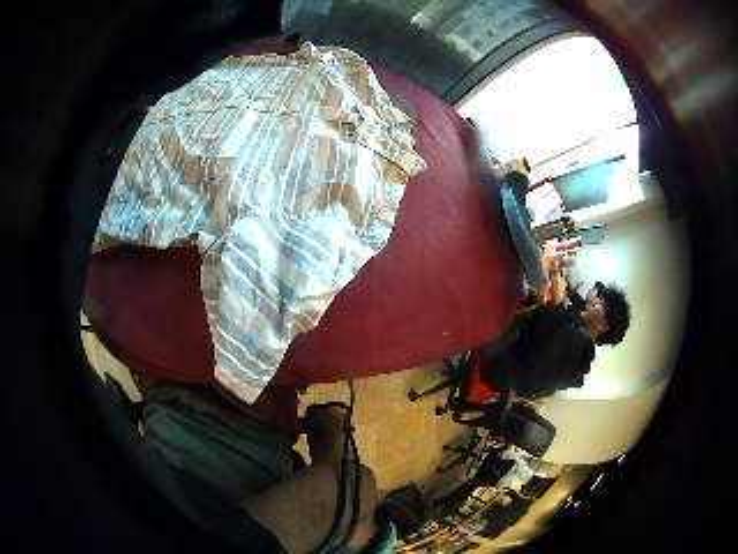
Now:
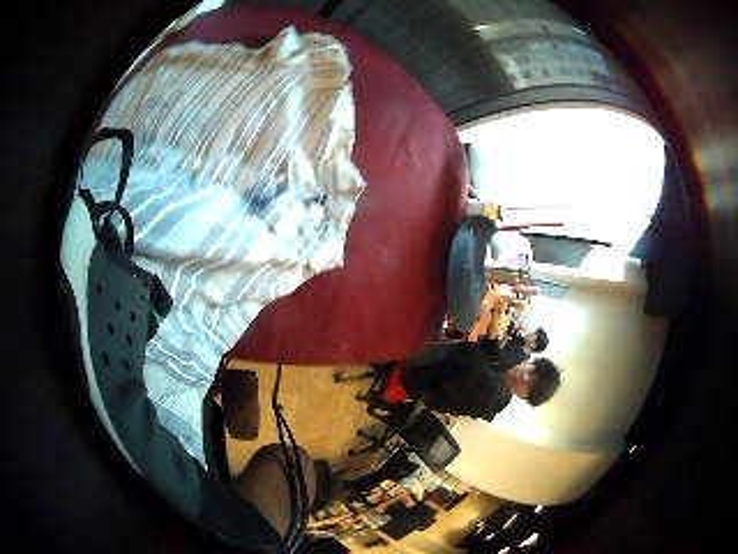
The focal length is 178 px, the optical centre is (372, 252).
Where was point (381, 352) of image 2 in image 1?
[476, 333]
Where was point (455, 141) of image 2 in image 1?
[458, 117]
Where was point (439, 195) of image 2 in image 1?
[470, 166]
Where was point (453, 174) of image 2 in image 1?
[471, 144]
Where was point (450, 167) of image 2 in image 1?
[467, 139]
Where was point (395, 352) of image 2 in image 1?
[487, 331]
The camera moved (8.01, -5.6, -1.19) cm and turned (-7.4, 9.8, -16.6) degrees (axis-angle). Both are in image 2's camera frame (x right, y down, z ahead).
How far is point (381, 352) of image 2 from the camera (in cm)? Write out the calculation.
Match in image 1: (476, 333)
Lens distortion: too large to triangulate
Estimated depth ≈ 35.8 cm
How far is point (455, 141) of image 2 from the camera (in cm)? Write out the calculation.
Match in image 1: (458, 117)
Lens distortion: too large to triangulate
Estimated depth ≈ 51.3 cm
